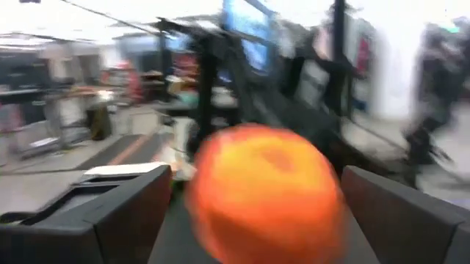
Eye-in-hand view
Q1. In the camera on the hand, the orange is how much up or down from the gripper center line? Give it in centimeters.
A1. down 0.6

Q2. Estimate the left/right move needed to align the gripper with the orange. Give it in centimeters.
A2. right 1.3

